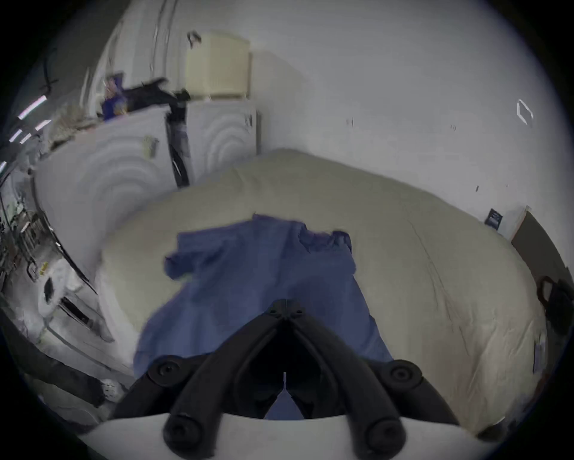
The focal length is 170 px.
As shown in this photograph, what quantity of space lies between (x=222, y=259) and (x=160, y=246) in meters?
0.158

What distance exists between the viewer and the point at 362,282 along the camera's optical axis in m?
0.282

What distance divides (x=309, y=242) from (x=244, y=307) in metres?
0.176

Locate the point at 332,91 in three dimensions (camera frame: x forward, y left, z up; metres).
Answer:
(0.769, -0.269, 0.834)

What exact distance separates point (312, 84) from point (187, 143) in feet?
2.650

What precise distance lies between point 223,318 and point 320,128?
3.633 ft

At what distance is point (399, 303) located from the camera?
247 millimetres

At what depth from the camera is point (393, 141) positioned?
2.559 feet

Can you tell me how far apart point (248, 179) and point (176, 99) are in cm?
49.8

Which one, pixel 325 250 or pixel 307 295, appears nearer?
pixel 307 295

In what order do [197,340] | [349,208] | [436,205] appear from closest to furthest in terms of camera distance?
[197,340]
[349,208]
[436,205]

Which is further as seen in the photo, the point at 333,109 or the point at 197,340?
the point at 333,109

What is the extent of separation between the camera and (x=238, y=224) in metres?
0.362

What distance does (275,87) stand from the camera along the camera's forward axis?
2.874ft

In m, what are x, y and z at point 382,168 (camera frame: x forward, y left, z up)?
(0.904, -0.589, 0.384)

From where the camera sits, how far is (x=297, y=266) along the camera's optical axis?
282mm

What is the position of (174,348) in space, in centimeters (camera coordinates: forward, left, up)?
(15.0, 14.3, -15.0)

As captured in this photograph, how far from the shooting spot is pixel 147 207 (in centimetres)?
39.4

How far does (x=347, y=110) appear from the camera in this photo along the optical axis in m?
0.806

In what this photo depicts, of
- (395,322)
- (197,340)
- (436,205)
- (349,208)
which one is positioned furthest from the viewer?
(436,205)

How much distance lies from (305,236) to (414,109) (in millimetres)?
1007

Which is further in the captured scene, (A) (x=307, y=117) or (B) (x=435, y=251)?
(A) (x=307, y=117)

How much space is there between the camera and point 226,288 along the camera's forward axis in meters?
0.235
